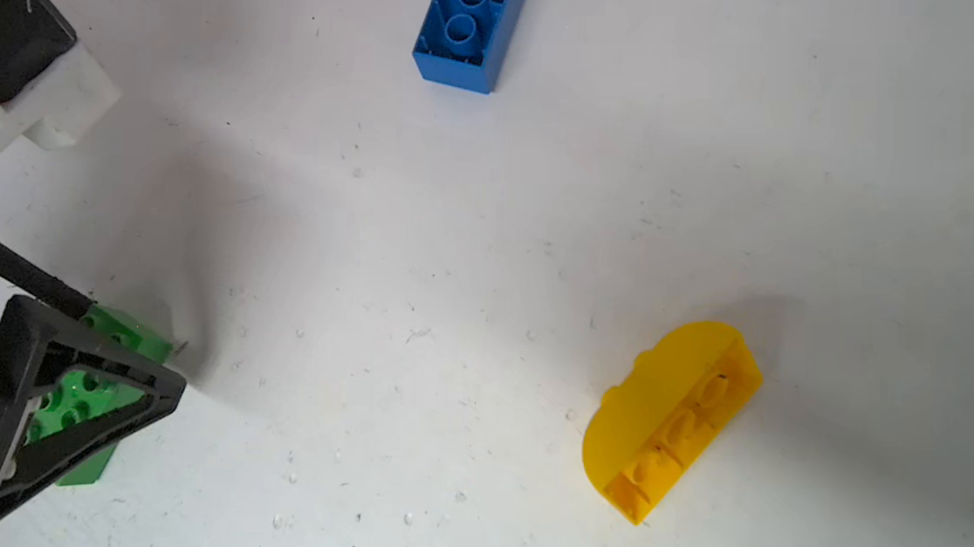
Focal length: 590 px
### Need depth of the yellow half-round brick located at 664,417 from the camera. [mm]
Close to 183 mm.

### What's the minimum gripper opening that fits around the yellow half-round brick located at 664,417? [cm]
3.7 cm wide.

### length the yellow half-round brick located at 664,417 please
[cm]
Around 6.3 cm, longest side.

